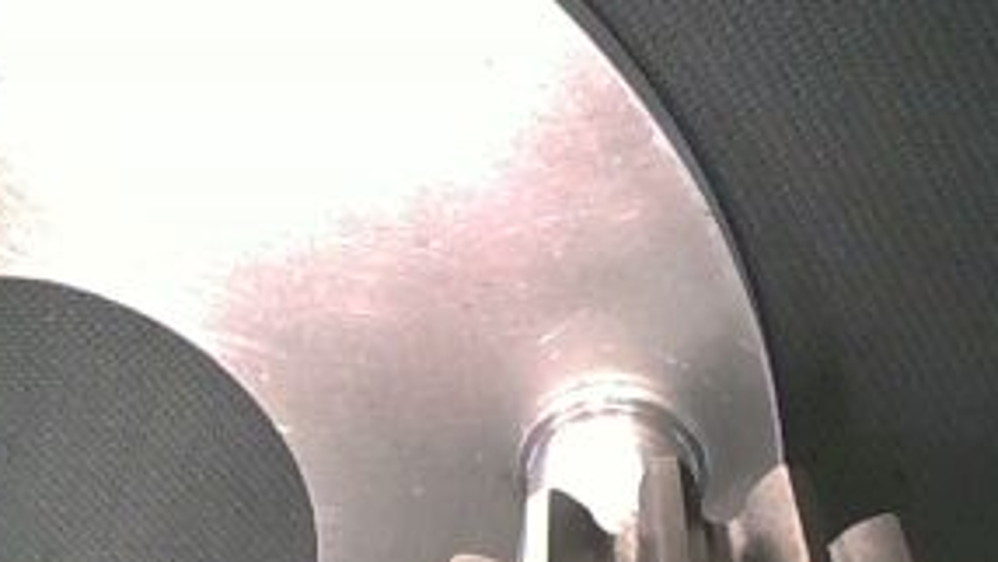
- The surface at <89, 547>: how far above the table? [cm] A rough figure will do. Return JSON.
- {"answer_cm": 0}
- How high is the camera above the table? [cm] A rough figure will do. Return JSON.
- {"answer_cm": 11}
